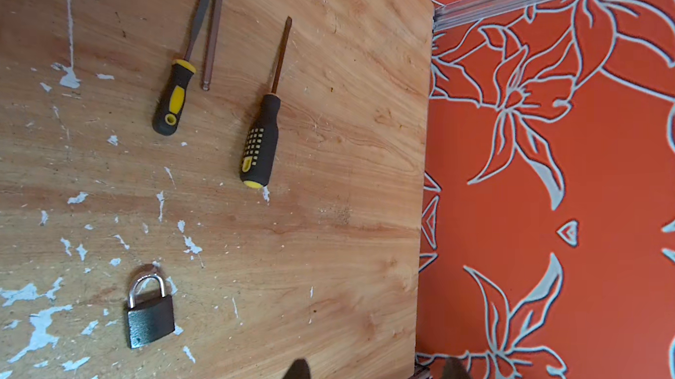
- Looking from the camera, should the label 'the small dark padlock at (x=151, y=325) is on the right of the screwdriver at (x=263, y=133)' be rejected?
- yes
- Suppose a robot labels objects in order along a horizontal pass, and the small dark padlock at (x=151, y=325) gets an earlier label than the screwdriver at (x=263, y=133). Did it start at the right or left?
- left
